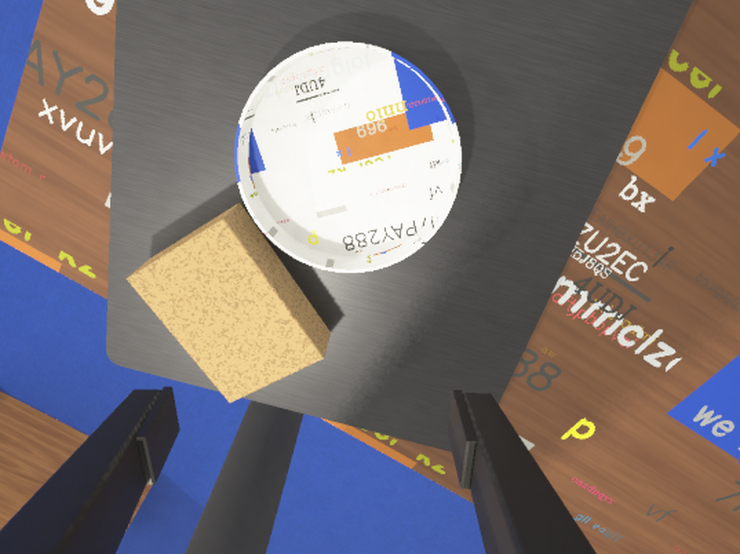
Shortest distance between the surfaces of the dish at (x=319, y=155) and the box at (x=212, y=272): 0.01 m
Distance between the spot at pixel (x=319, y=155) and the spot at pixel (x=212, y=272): 0.10 m
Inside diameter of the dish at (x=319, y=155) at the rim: 0.13 m
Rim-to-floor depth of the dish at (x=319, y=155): 0.02 m
